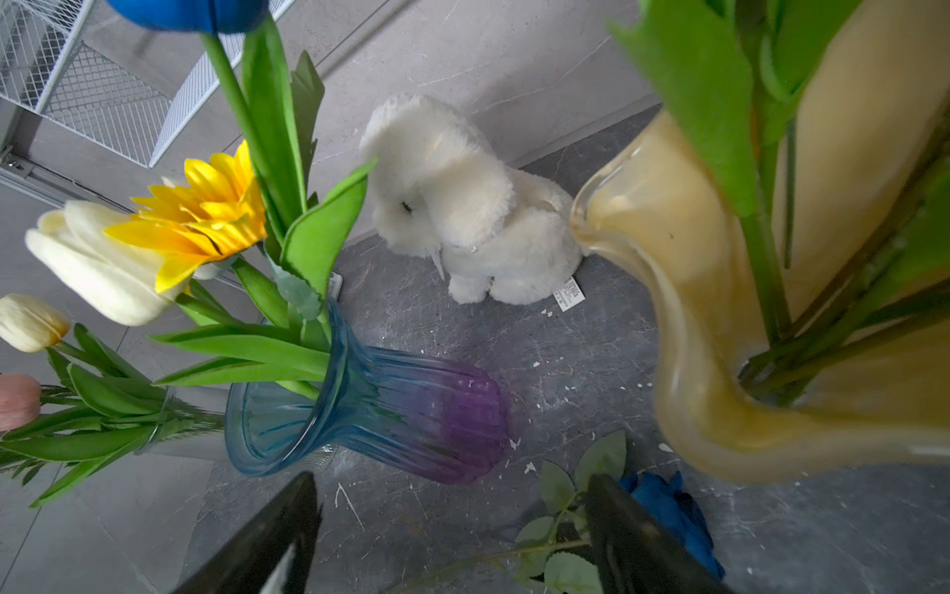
<question>Leaving out the nearer of the fluffy white toy rabbit and the white tag near (569,295) to the camera, is the fluffy white toy rabbit the one left?</question>
<answer>no</answer>
<question>Would a student be correct in claiming the camera is closer to the white tag near (569,295) than to the fluffy white toy rabbit?</question>
<answer>no</answer>
<question>If I rotate the picture 270 degrees clockwise, is the gripper below or above the white tag near (569,295)?</question>
<answer>below</answer>
